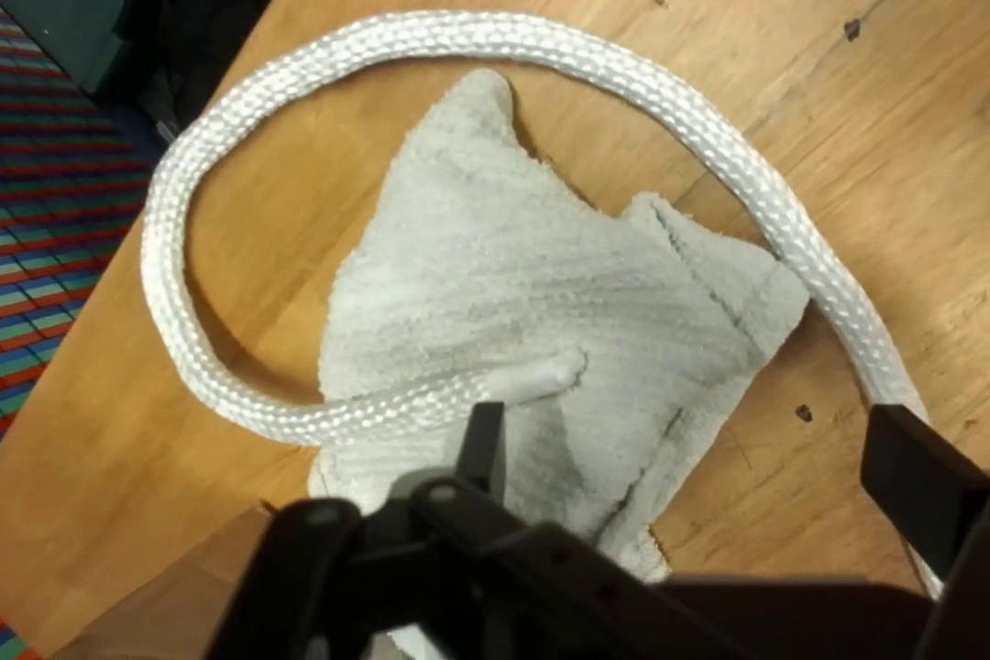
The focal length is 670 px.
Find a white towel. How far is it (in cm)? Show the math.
Position in the image: (522, 294)
Edge pixels: (375, 214), (720, 424)
Size in the image = √((720 - 375)² + (424 - 214)²) = 404 px
True size ≈ 11.5 cm
Distance = focal length × true size / size in the image = 670 × 11.5 / 404 = 19.1 cm
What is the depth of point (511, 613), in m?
0.092
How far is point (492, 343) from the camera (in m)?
0.189
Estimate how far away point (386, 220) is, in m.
0.187
